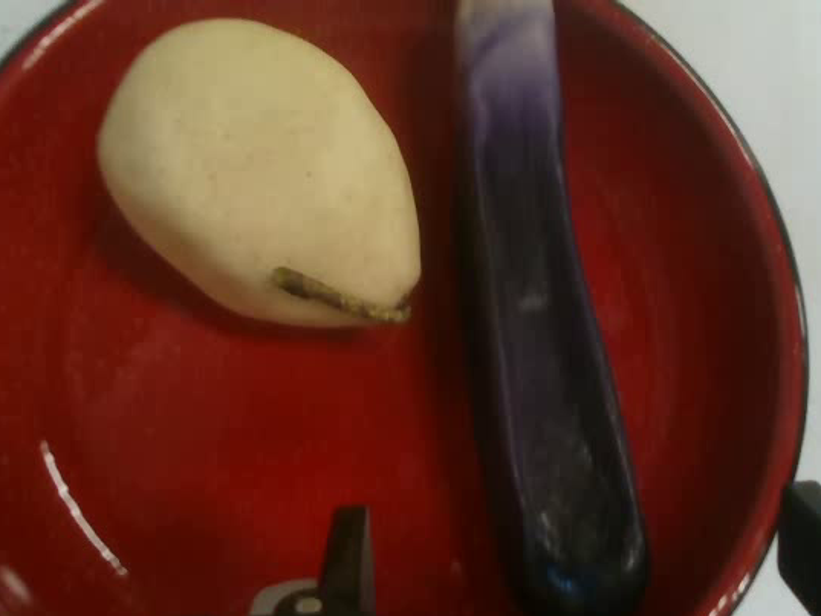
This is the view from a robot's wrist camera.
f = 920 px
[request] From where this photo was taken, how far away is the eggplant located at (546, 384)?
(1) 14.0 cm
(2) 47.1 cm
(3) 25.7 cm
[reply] 3
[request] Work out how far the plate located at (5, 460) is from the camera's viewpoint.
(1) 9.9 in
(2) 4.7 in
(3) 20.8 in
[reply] 1
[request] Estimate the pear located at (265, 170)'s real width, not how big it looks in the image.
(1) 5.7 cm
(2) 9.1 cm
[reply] 2
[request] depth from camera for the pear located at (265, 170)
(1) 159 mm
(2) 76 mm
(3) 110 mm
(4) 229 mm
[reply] 4
